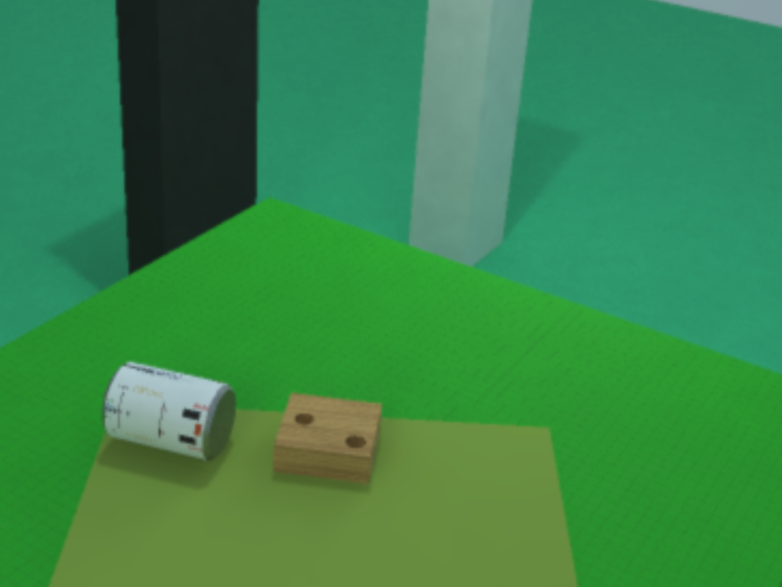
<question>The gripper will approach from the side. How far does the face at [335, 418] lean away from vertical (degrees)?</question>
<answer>About 90 deg</answer>
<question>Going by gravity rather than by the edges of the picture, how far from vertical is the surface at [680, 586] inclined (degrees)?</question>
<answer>About 90 deg</answer>
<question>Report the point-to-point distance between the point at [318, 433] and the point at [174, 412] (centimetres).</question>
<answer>About 13.8 cm</answer>
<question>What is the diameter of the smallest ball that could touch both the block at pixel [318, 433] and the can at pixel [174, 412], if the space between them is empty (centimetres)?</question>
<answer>About 4.8 cm</answer>
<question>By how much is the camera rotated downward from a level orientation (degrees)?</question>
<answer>About 30 deg</answer>
